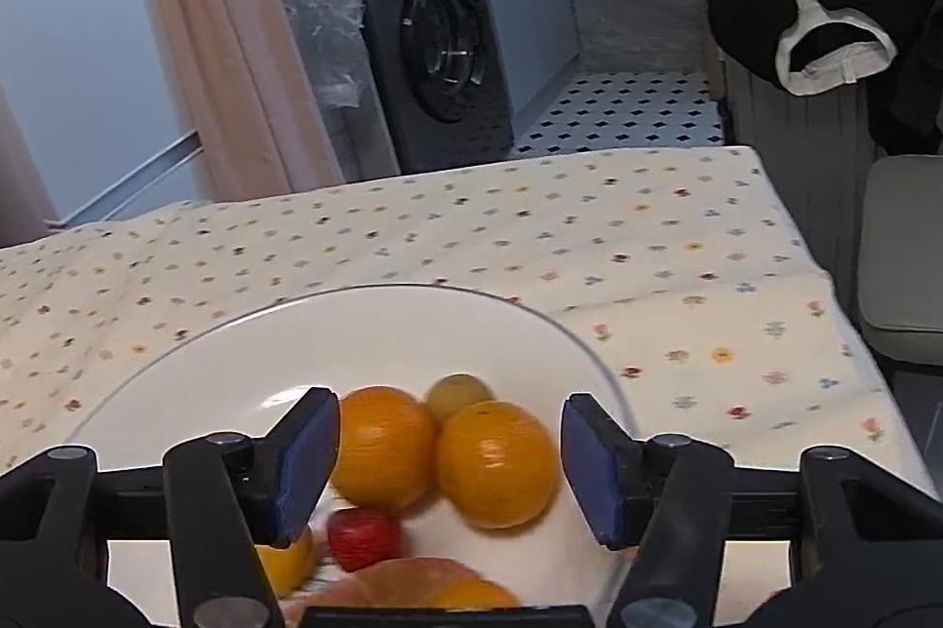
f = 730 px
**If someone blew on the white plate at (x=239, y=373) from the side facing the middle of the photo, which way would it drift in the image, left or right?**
left

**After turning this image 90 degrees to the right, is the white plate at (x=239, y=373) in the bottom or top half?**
top

